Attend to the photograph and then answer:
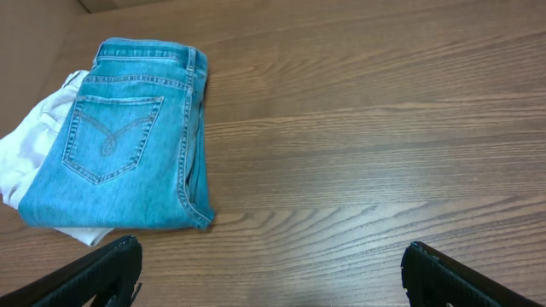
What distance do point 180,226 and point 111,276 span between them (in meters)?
0.308

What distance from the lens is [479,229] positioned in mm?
347

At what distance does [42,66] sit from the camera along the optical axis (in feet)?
1.998

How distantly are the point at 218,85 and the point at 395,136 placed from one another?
322 mm

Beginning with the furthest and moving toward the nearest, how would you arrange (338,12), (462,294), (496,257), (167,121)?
(338,12)
(167,121)
(496,257)
(462,294)

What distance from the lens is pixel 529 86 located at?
0.423 m

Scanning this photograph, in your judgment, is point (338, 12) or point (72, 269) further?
point (338, 12)

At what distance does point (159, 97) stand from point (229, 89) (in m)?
0.129

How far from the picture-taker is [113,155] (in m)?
0.399

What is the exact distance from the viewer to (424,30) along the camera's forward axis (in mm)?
504

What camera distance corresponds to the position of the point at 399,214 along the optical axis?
0.369m

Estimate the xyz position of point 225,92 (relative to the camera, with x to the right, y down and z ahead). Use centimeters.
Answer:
(-8.9, -11.4, 51.0)

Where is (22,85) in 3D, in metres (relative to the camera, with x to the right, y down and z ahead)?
(-0.522, -0.142, 0.569)

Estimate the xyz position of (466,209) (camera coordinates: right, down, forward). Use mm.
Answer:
(252, 72, 360)

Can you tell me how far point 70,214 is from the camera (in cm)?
35.4

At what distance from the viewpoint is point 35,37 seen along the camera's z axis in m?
0.600

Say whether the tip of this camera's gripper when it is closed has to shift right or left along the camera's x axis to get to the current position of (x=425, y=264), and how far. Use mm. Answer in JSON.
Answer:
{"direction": "right", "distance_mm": 46}

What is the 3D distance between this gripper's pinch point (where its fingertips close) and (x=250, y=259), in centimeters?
30.0

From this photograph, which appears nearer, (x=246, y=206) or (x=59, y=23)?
(x=246, y=206)

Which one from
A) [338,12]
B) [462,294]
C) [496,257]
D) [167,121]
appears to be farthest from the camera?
[338,12]

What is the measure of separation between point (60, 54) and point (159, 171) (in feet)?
1.638

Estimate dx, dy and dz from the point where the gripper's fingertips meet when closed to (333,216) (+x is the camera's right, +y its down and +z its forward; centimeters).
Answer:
(8.3, 5.2, 28.7)

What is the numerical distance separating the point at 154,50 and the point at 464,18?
1.823 feet

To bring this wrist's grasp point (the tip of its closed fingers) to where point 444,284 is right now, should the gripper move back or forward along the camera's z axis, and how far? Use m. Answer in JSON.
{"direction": "back", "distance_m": 0.022}

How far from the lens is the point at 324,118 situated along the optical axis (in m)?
0.454

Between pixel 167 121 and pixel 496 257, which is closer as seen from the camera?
pixel 496 257

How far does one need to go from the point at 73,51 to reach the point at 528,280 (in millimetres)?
910
